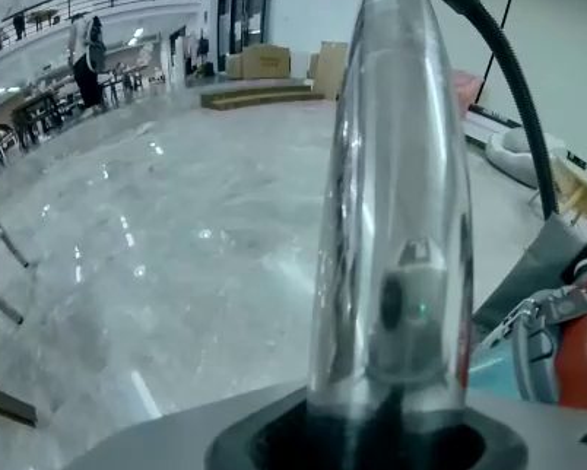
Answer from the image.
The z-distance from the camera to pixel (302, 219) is 903 mm.
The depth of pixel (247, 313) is 592 mm.
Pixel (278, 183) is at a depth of 1153 mm.
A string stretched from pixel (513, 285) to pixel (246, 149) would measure 1627 mm.
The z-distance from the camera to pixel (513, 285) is 328 mm.
